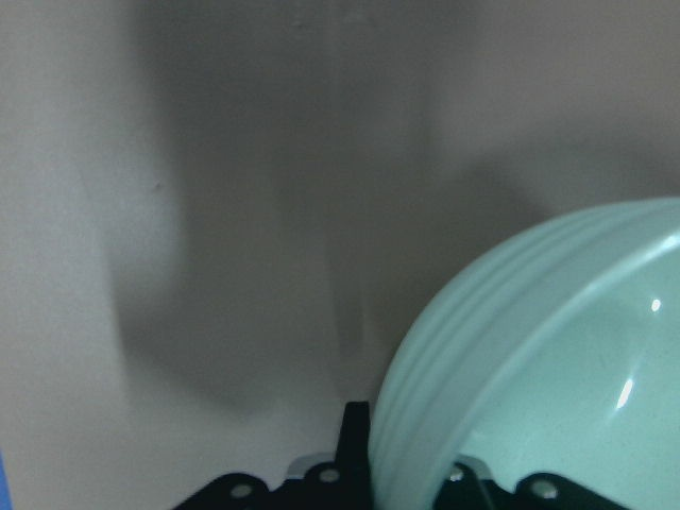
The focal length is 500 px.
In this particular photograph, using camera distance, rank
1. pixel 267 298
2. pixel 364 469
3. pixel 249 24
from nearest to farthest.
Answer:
pixel 364 469
pixel 249 24
pixel 267 298

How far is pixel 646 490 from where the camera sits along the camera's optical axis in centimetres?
17.0

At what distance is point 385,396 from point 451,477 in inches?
1.14

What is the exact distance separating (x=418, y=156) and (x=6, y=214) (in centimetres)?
11.7

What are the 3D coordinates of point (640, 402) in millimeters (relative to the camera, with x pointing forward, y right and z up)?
(171, 100, -51)

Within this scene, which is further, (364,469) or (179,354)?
(179,354)

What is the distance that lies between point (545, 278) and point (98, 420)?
0.144m

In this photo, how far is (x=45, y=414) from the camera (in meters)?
0.157

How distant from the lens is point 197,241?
5.82 inches

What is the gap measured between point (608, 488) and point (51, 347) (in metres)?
0.188

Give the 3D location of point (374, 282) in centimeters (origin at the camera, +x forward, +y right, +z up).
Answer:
(16.3, 0.8, -0.9)

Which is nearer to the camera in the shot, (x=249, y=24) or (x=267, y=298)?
(x=249, y=24)

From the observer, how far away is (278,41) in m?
0.134

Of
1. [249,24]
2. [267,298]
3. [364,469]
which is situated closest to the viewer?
[364,469]

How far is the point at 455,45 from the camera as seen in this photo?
141mm

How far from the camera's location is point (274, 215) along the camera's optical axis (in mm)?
149

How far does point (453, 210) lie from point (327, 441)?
94mm

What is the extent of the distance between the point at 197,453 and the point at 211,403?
2.1 cm

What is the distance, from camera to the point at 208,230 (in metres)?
0.147

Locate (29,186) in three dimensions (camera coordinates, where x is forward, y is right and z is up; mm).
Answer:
(134, -86, 18)

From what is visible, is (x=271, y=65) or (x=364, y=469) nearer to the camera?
(x=364, y=469)

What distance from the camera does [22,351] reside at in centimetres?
14.9

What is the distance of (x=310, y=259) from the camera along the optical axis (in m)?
0.156
